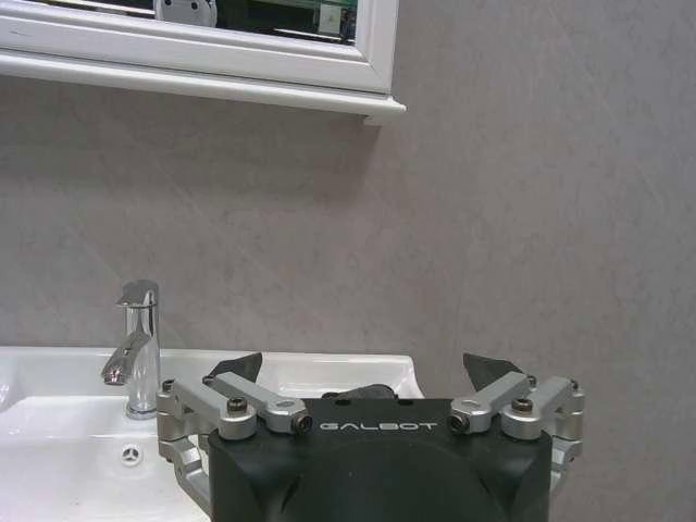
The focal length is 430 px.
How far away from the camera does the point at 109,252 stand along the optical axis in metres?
0.62

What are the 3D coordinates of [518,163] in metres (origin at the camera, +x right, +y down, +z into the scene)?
(0.288, -0.162, 0.684)

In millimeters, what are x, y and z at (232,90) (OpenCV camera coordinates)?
(-127, -202, 495)

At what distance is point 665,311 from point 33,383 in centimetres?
106.5

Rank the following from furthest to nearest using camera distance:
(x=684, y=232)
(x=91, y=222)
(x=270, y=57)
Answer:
(x=684, y=232) > (x=91, y=222) > (x=270, y=57)

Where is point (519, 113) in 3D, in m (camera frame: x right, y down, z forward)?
(0.283, -0.237, 0.667)

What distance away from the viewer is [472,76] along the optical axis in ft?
2.11

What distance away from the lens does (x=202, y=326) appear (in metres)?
0.66

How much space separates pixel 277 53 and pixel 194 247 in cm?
30.1

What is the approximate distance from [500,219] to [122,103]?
0.60 meters

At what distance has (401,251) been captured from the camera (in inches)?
27.00

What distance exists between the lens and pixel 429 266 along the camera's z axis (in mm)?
698

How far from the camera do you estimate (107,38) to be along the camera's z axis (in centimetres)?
46.8

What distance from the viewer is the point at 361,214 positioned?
66.3cm

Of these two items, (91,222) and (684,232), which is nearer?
(91,222)

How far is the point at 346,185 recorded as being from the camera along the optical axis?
650mm

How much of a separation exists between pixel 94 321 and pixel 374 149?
497 mm

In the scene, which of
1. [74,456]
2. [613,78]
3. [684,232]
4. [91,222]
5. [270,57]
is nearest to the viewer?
[270,57]

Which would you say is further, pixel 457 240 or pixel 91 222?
pixel 457 240

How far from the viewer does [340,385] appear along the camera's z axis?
2.204 ft

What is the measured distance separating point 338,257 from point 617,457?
2.287 ft

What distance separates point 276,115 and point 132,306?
329 mm

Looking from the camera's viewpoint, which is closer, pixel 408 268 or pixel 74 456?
pixel 74 456
